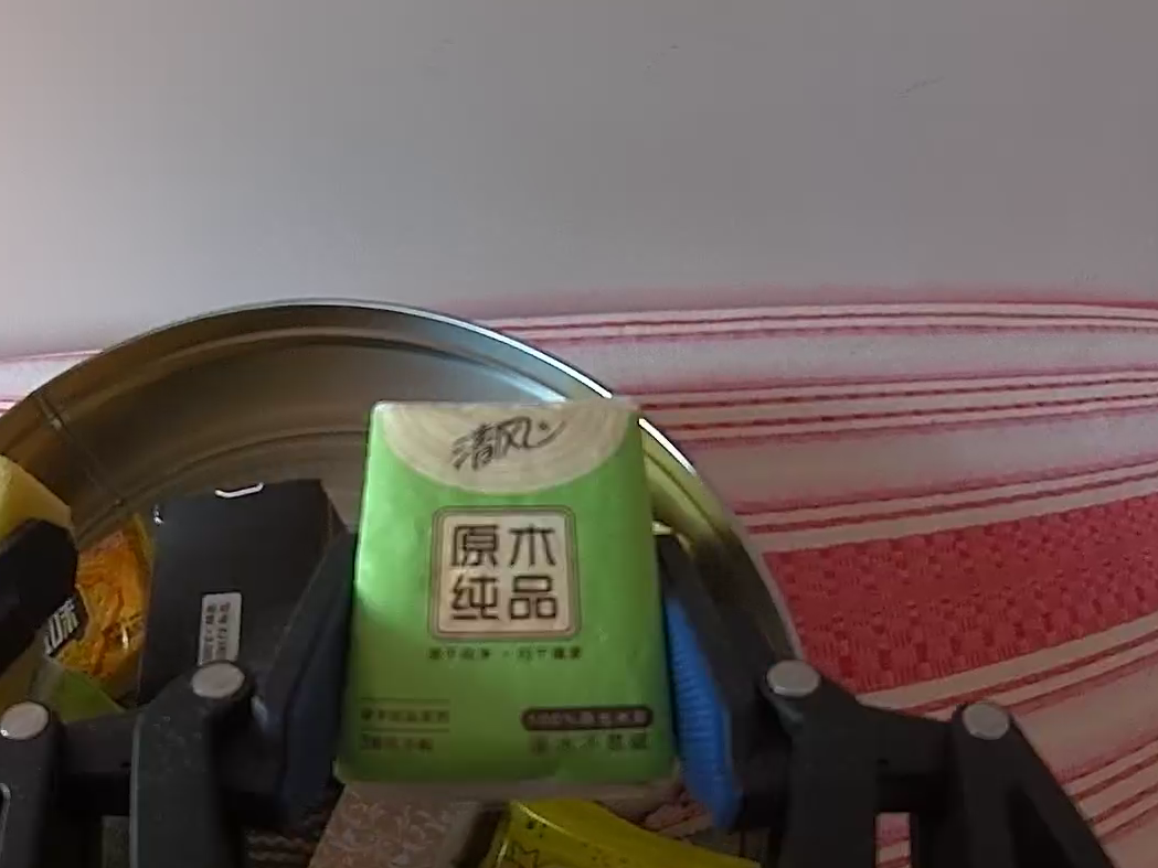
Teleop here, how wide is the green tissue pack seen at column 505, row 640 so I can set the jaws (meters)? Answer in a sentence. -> Measured across, the green tissue pack seen at column 505, row 640 comes to 0.043 meters.
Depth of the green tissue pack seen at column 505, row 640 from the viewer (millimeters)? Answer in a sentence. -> The depth of the green tissue pack seen at column 505, row 640 is 85 millimeters.
